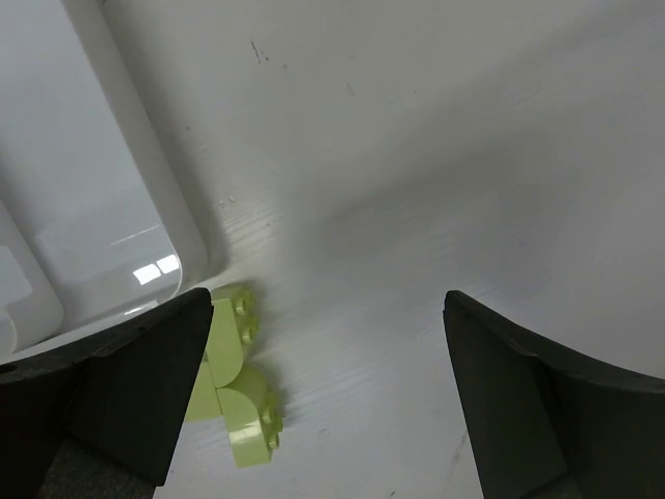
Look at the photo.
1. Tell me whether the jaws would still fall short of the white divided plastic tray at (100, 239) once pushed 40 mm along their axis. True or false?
true
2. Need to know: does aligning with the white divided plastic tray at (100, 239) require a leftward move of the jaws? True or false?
true
